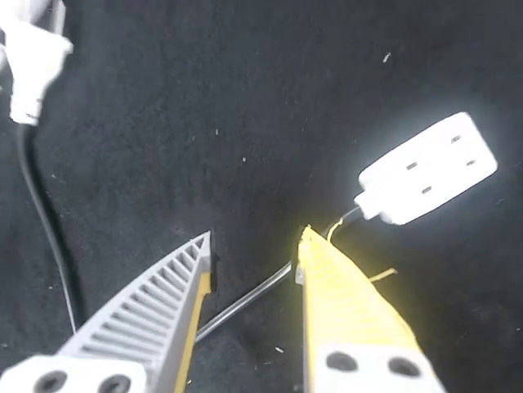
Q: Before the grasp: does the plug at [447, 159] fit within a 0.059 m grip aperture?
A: Yes
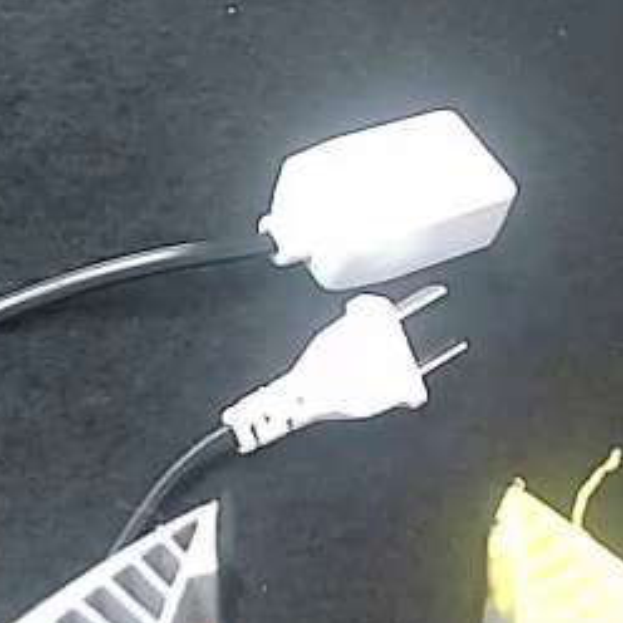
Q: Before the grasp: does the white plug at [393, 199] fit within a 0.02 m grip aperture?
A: No
